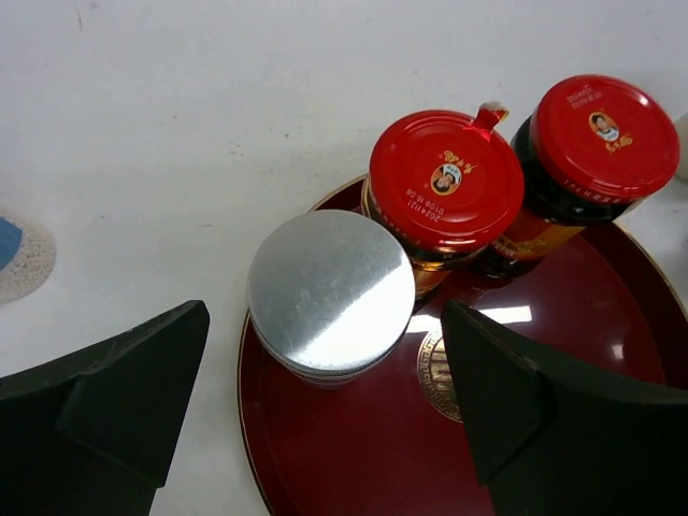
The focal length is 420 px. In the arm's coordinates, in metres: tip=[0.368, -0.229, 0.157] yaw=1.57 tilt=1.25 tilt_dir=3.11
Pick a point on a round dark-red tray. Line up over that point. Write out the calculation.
Round dark-red tray: at (602, 355)
Spot straight below the gripper: (322, 310)
Gap right in the picture ≈ 0.204 m
Gap up in the picture ≈ 0.006 m (measured parallel to the ground, though from here the point appears below the landing spot)
Picture right, in the arm's axes = (cos(yaw), sin(yaw)) = (cos(1.57), sin(1.57)) = (0.001, 1.000)
Picture up, in the arm's axes = (-sin(yaw), cos(yaw)) = (-1.000, 0.001)
Move = gap right × picture right + gap up × picture up = 0.204 × (0.001, 1.000) + 0.006 × (-1.000, 0.001) = (-0.006, 0.204) m
Goal = tip + move = (0.368, -0.229) + (-0.006, 0.204) = (0.362, -0.025) m
Distance to move = √((-0.006)² + 0.204²) = 0.204 m
Lined up before moving (within 0.02 m)? 0.204 ≥ 0.02, so no
